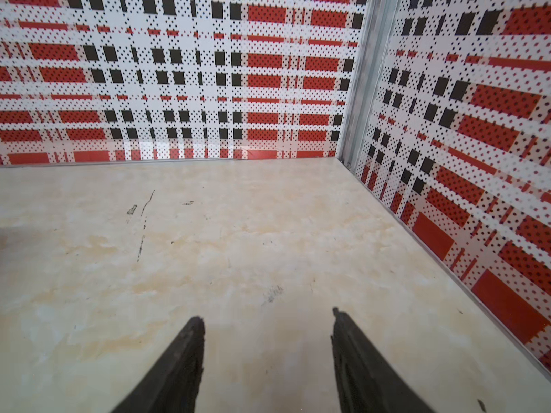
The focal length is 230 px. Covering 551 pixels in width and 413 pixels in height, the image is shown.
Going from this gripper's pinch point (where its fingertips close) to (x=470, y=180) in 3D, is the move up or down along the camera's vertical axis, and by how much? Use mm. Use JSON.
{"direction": "up", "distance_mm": 80}

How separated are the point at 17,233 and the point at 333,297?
40.2 centimetres

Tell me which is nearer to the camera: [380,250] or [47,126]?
[380,250]

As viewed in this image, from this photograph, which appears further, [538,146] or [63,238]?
[63,238]

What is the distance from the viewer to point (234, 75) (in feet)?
1.432

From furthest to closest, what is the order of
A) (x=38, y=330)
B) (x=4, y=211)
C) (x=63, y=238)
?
(x=4, y=211) > (x=63, y=238) > (x=38, y=330)

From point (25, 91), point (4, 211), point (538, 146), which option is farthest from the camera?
point (25, 91)

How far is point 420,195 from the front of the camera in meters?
0.386

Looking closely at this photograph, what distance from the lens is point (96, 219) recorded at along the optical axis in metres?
0.321

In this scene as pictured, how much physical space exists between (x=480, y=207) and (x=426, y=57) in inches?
8.56

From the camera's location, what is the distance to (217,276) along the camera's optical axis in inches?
9.95

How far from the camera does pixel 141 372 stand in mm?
174

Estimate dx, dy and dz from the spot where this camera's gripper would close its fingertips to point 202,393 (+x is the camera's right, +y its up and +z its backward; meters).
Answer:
(-0.048, -0.079, -0.074)

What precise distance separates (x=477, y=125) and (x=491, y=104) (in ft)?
0.079

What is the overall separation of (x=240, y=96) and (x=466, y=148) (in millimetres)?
374

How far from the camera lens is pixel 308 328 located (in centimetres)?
21.2

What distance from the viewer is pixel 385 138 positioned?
0.454m

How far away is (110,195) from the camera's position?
0.373 meters

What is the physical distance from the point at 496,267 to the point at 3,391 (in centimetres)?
47.7

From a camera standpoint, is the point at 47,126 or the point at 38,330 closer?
the point at 38,330

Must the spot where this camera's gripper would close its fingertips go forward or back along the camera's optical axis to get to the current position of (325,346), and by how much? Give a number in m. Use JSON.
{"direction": "forward", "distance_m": 0.107}

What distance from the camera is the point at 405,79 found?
1.294 ft

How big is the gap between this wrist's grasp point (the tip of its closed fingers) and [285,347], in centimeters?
12.2

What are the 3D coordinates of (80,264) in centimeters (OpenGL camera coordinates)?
(-22.1, -6.2, -25.2)

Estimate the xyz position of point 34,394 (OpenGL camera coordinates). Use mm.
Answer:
(-171, -124, -157)

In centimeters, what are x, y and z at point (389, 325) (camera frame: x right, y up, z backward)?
(10.4, -10.2, -22.1)

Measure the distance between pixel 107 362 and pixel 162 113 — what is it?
0.404m
